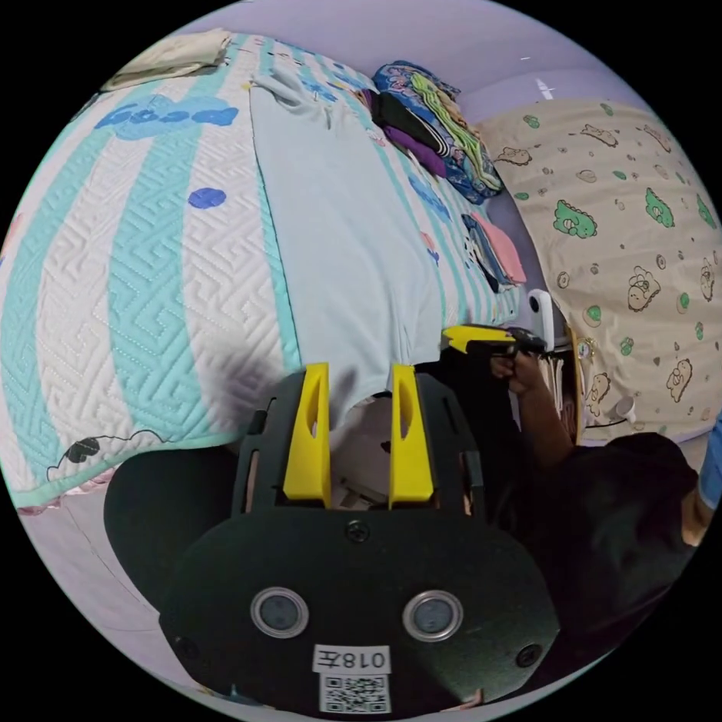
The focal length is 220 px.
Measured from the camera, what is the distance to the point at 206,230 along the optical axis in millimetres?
167

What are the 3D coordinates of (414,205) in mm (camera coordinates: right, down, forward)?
(145, -429, 497)

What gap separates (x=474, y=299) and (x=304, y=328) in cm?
64.4

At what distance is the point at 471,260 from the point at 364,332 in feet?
2.55

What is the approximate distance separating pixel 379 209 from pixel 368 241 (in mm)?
113

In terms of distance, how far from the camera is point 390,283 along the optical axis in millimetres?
345

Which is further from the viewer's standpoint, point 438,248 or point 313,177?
point 438,248

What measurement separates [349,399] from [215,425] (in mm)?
170

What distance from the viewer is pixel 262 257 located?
0.686ft

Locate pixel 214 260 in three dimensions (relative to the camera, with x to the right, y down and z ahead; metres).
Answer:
(-0.146, -0.101, 0.173)

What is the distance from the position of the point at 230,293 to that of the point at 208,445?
15.3 centimetres

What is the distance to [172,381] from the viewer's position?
0.14 m

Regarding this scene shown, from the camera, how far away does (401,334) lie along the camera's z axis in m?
0.36

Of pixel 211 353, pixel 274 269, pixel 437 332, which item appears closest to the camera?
pixel 211 353

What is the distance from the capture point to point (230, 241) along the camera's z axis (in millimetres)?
185

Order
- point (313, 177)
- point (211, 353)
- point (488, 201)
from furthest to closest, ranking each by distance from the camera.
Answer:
point (488, 201) → point (313, 177) → point (211, 353)

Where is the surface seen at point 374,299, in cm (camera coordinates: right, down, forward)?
(2.1, -9.2, 31.7)

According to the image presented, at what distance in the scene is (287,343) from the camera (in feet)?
0.74

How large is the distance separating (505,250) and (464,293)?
1.960ft

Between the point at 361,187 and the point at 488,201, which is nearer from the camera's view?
the point at 361,187

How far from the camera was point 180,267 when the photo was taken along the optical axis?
0.15 metres

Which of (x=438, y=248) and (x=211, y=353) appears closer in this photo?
(x=211, y=353)

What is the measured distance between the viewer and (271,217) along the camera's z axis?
0.22m
